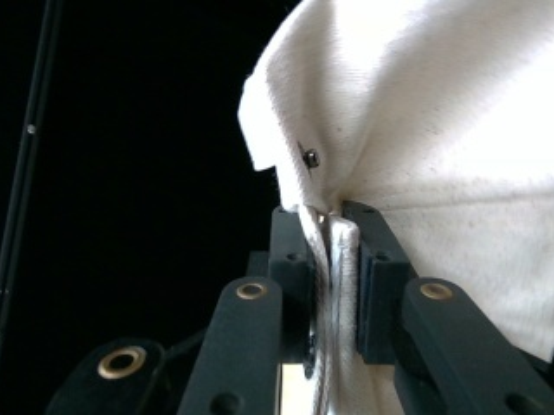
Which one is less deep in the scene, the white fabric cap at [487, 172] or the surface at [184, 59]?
the white fabric cap at [487, 172]
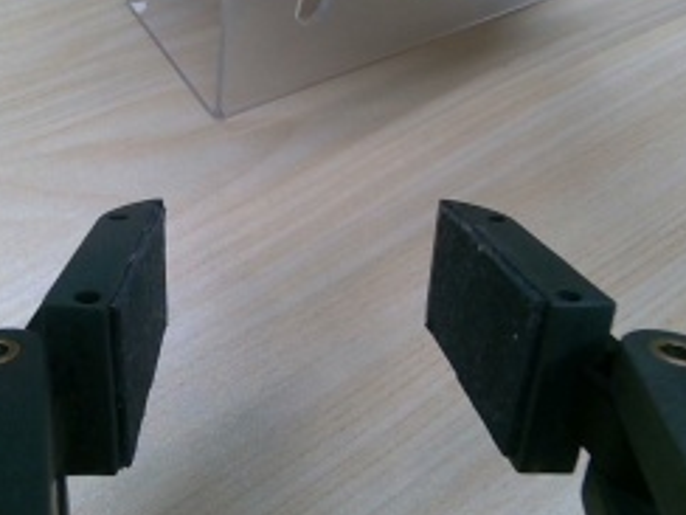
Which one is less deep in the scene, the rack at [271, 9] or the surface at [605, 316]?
the surface at [605, 316]
